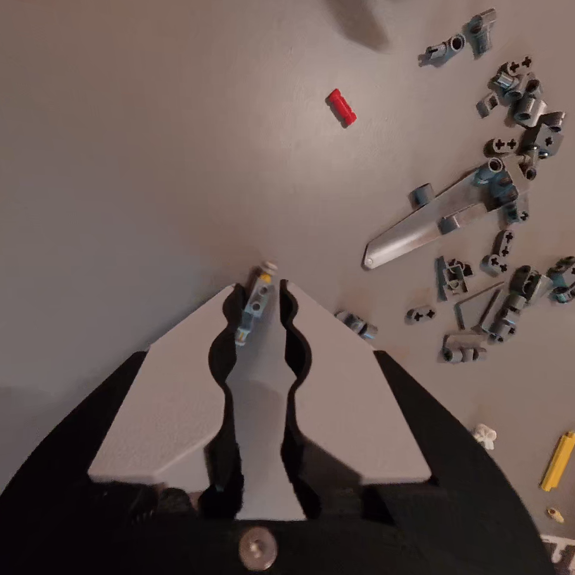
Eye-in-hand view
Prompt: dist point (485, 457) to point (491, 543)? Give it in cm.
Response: 1.7cm

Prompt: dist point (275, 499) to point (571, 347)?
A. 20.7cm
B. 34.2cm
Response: A.

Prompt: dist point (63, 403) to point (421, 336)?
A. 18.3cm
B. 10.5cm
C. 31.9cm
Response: A.

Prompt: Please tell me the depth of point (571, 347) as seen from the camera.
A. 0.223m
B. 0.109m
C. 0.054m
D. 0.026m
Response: A.

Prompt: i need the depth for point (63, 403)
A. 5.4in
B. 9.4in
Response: A.

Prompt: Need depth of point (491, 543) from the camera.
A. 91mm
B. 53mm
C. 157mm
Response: B.

